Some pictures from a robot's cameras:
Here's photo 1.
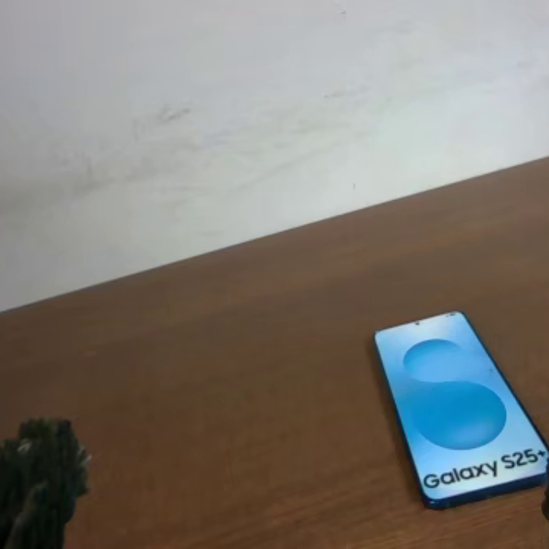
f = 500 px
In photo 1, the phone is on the right.
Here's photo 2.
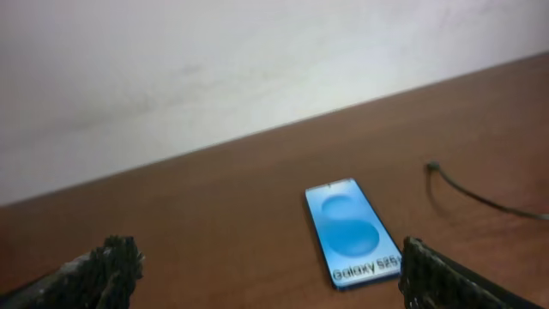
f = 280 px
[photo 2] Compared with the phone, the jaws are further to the left in the image.
